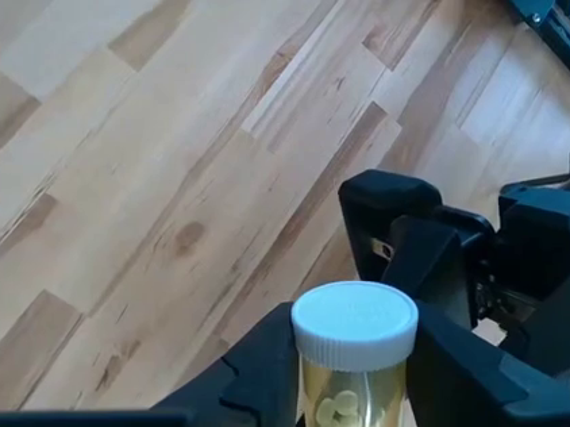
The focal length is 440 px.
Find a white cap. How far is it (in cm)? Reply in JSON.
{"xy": [353, 316], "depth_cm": 9.2}
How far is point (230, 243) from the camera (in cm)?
39.8
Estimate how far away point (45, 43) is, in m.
0.347
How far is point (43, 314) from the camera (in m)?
0.345
